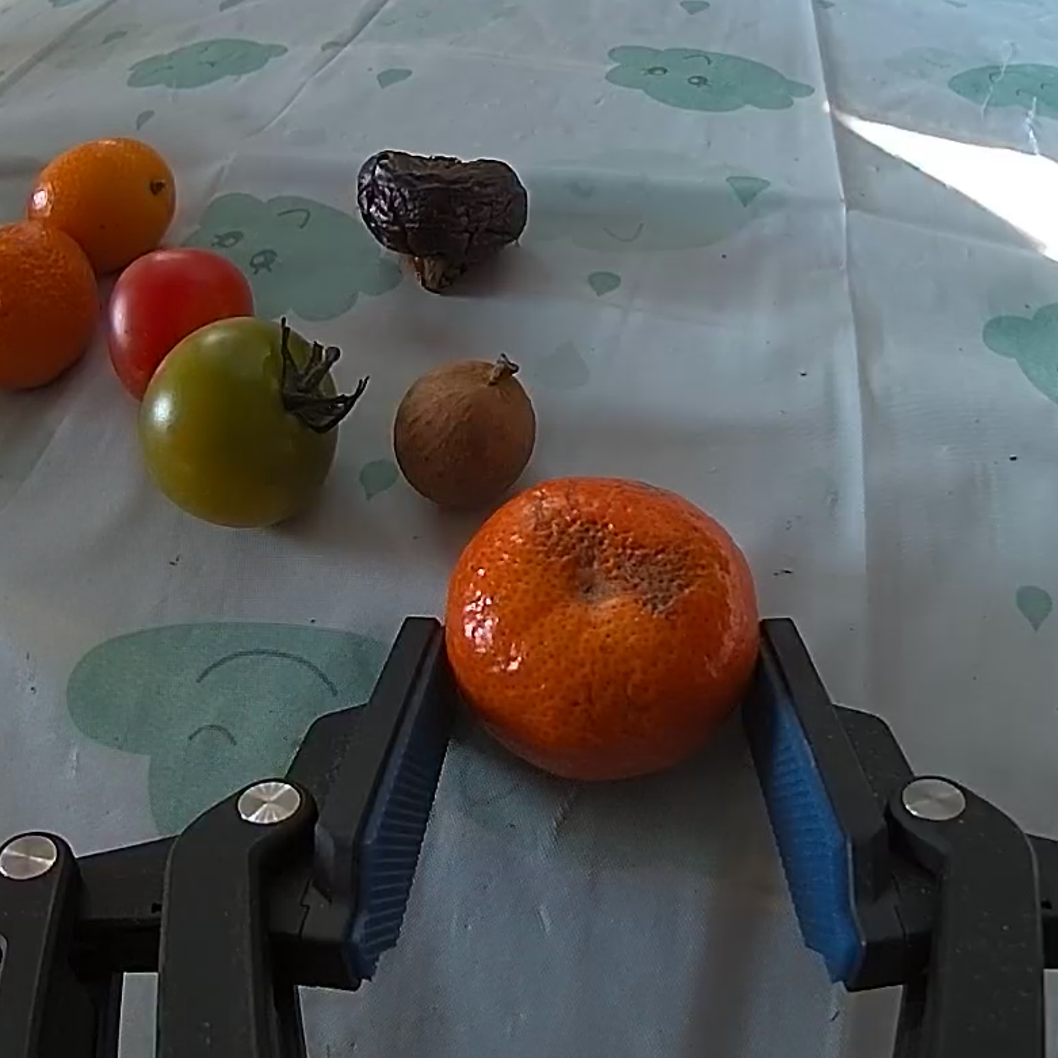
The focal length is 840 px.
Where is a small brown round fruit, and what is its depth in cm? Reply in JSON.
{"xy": [466, 424], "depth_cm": 13.4}
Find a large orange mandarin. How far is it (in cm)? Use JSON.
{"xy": [602, 602], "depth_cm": 9.9}
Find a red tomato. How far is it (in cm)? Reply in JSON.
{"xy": [165, 297], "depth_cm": 14.7}
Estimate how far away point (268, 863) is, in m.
0.067
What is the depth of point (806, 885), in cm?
7.8
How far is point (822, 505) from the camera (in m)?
0.146
